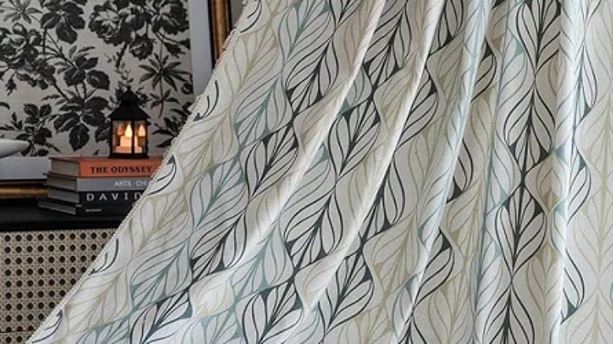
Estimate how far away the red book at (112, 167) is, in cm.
337.9
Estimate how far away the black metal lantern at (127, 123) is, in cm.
347.7
